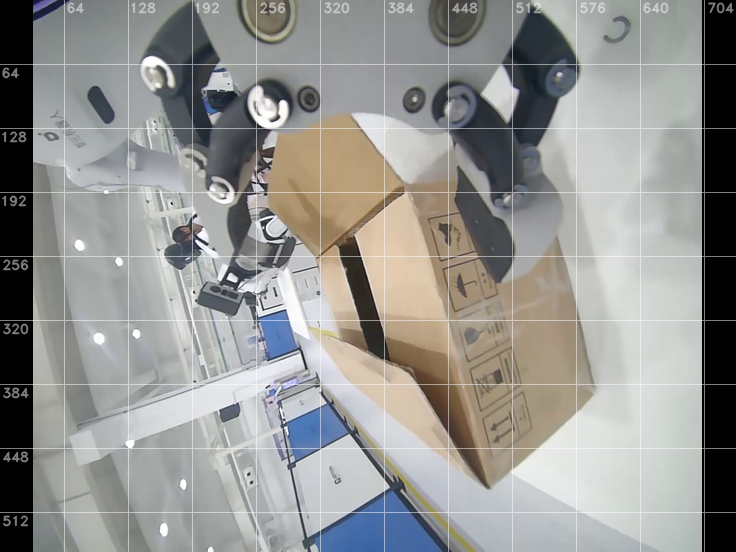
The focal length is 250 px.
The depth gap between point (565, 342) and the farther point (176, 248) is 1.63 m.
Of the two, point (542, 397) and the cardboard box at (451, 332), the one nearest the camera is the cardboard box at (451, 332).
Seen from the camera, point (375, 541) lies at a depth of 2.04 m.
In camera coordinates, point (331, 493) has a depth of 2.68 m.
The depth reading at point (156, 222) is 5.50 m.
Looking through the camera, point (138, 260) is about 5.27 m away.
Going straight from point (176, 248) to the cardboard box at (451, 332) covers 2.25 m.
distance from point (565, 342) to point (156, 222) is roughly 7.26 m
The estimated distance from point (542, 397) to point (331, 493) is 3.42 m.
